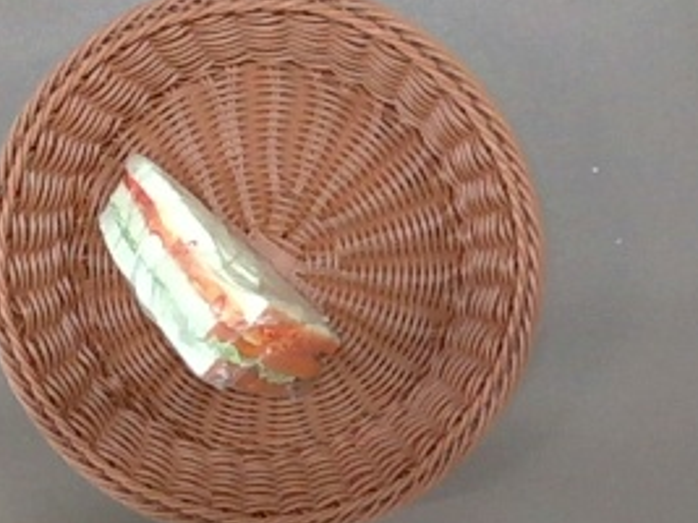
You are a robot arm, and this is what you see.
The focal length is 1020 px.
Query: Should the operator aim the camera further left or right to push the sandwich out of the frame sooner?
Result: right
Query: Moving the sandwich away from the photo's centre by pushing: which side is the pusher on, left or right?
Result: right
